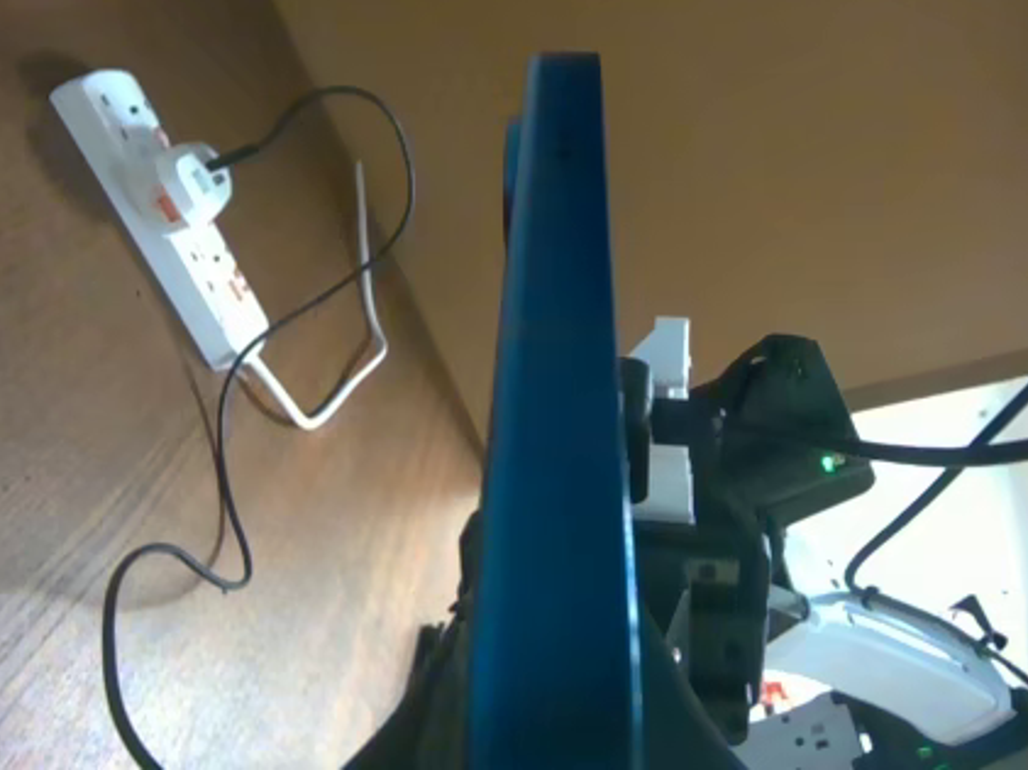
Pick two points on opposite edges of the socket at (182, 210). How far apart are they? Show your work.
Physical size: about 19.5 cm
Edges: (100, 71), (255, 334)
Size in pixels = sqrt((255 - 100)^2 + (334 - 71)^2) = 305 px
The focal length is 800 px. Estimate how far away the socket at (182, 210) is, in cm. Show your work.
Distance = focal length * physical size / size in pixels = 800 * 19.5 / 305 = 51.1 cm
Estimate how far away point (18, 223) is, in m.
0.43
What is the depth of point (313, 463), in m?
0.65
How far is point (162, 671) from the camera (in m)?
0.43
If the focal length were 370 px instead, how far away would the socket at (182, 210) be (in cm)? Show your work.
Distance = focal length * physical size / size in pixels = 370 * 19.5 / 305 = 23.7 cm
